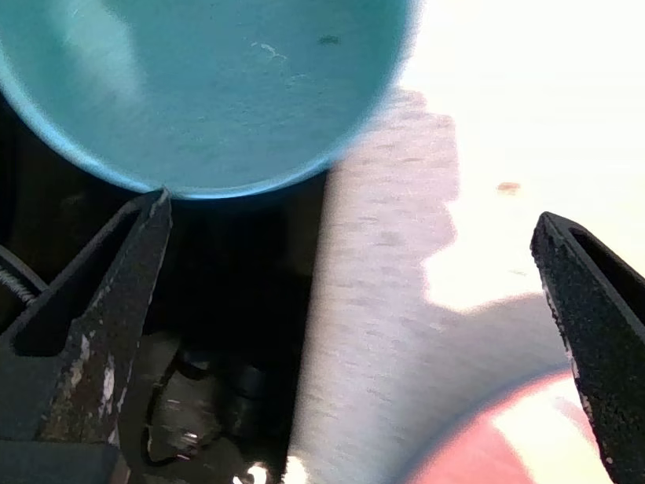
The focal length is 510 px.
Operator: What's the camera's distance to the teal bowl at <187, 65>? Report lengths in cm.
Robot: It's roughly 17.7cm from the lens.
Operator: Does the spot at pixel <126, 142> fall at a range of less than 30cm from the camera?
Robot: yes
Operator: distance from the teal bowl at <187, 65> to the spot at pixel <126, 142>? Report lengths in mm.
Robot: About 35mm apart.
